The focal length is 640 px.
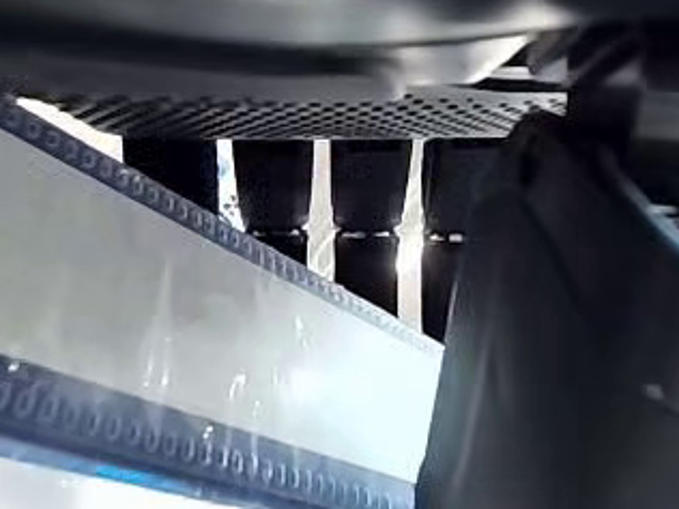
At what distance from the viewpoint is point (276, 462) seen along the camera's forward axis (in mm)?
82

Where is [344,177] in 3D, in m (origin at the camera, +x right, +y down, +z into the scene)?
(0.001, -0.016, 0.135)

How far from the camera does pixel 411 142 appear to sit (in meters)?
0.129

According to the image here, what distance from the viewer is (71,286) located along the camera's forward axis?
0.072 m

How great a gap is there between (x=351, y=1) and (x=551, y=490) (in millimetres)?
46

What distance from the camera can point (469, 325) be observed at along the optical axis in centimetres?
7.2

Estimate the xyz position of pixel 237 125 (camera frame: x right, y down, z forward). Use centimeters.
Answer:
(-1.6, -2.1, 10.3)

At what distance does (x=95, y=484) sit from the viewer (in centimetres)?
6.6

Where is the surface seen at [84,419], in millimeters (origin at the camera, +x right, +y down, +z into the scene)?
(-26, 17, 66)

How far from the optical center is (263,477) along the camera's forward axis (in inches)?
3.15

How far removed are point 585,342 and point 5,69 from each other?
0.057 m

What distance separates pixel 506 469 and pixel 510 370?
10 millimetres

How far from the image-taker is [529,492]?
0.203 feet

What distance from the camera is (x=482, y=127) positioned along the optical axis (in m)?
0.103

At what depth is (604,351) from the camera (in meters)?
0.053

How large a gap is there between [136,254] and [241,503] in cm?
3.3

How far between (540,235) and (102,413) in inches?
1.91
